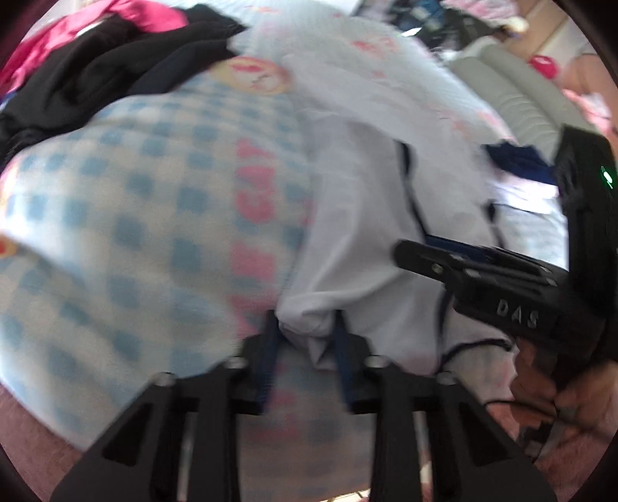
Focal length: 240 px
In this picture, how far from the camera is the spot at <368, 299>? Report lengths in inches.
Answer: 5.1
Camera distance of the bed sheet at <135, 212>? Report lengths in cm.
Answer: 9.1
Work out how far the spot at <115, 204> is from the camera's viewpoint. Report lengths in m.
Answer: 0.086
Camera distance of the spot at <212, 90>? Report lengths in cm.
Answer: 17.8
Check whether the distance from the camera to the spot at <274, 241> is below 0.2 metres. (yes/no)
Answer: Yes.
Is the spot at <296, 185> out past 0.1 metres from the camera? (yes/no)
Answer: Yes.
